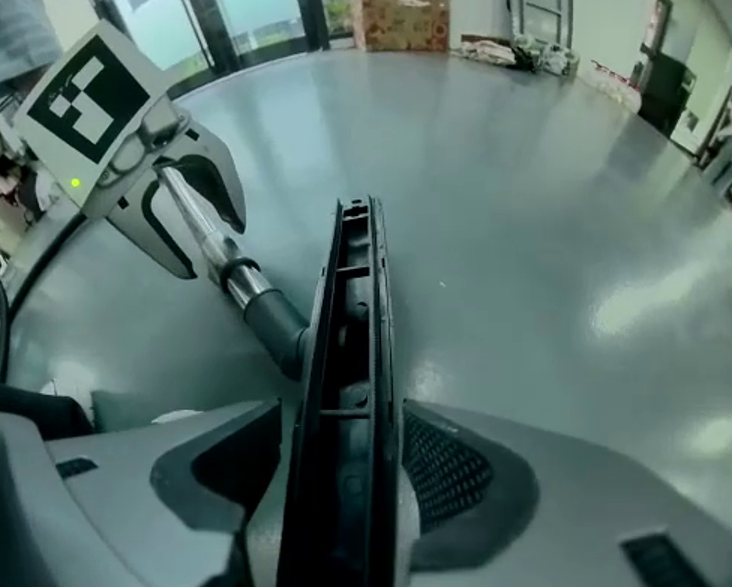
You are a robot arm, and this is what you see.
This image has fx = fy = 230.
The nearer to the camera, of the spot at <147, 272> and the spot at <341, 108>, is the spot at <147, 272>.
The distance from the spot at <254, 367> to the spot at <188, 150> is 0.201 m.
The range from the camera to the spot at <297, 170> is 0.321 m.
Of the spot at <447, 361> and the spot at <381, 182>, the more distant from the viewpoint is the spot at <381, 182>.
The camera sees the spot at <188, 150> at a depth of 0.143 m.
The distance between the lens and the spot at <254, 367> is 0.181 m.
